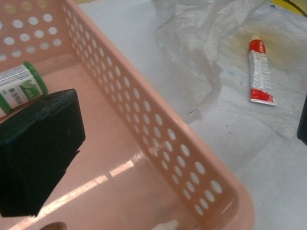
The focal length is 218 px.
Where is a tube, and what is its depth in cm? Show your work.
Location: (259, 73)
Edge pixels: (249, 73), (269, 70)
Size in pixels = √((269 - 249)² + (73 - 70)²) = 20 px
True size ≈ 2.9 cm
Distance = focal length · true size / size in pixels = 218 · 2.9 / 20 = 31.6 cm
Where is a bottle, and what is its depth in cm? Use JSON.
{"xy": [8, 88], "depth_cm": 20.2}
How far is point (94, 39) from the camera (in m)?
0.20
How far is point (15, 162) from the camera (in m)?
0.05
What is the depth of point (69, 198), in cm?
17.8
